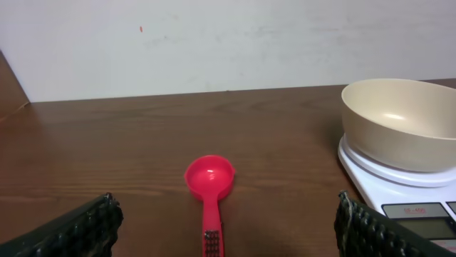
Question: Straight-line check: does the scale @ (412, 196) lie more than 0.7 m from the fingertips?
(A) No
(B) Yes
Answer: (A) No

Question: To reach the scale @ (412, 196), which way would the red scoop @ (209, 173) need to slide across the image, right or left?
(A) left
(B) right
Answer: (B) right

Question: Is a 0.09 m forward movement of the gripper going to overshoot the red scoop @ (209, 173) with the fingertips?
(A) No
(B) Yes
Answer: (A) No

